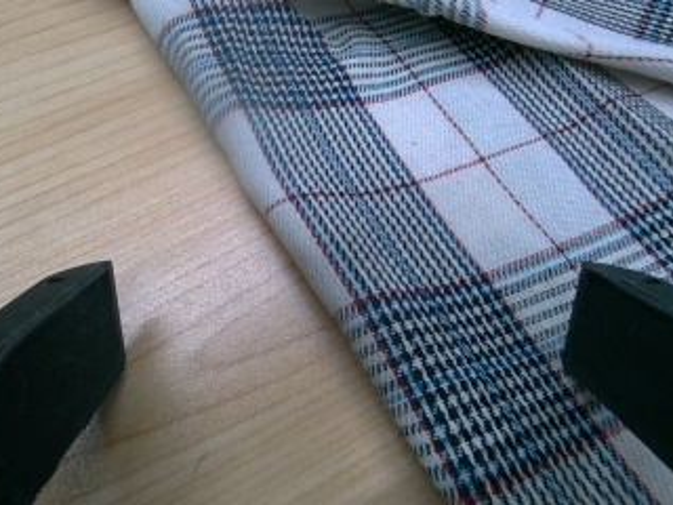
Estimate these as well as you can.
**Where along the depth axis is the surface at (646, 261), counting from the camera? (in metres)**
0.110 m

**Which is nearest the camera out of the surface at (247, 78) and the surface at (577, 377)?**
the surface at (577, 377)

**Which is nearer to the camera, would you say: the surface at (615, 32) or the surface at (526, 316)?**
the surface at (526, 316)

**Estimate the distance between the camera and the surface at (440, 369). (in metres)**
0.091 m

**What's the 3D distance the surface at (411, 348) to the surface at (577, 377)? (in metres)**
0.032 m

